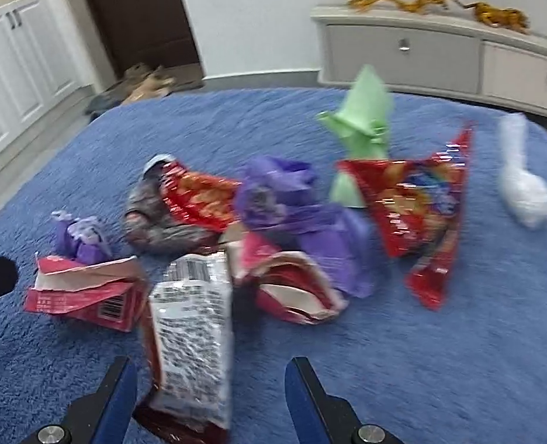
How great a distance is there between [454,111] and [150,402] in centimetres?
36.3

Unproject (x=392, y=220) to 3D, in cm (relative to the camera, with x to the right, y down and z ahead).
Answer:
(6.6, -0.2, 19.3)

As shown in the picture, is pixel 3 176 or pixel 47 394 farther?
pixel 3 176

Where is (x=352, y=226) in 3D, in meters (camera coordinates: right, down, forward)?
(0.041, 0.002, 0.183)

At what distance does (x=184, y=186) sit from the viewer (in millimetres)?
238

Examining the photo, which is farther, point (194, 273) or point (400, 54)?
point (400, 54)

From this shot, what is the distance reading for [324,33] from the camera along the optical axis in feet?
3.839

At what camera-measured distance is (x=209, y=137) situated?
1.119 feet

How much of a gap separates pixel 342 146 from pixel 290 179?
0.420ft

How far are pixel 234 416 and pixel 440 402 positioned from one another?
95 millimetres

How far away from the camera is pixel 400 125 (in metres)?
0.312

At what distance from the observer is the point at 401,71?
1211 mm

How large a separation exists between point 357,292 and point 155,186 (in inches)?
6.43

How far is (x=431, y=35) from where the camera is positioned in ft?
3.543

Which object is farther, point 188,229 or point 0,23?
point 0,23

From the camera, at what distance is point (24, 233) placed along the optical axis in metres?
0.278

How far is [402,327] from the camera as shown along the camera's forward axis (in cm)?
16.7

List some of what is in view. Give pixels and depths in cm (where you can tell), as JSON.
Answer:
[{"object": "white plastic bag", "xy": [530, 187]}, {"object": "silver-backed packet", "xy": [197, 336], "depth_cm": 14.4}]
